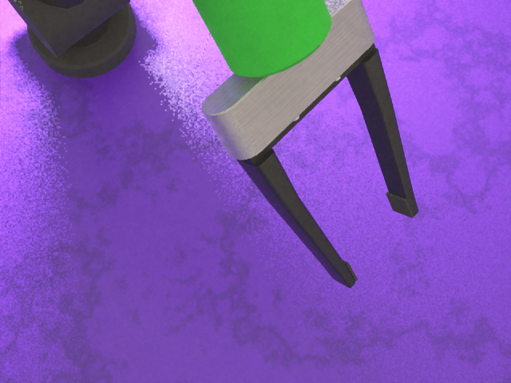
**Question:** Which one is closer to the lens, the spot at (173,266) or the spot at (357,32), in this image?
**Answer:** The spot at (357,32)

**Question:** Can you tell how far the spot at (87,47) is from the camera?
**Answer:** 0.800 m

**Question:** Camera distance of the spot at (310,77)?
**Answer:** 0.322 m

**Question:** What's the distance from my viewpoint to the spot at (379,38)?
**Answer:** 0.844 m

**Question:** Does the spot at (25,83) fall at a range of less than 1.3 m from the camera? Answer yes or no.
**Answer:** Yes

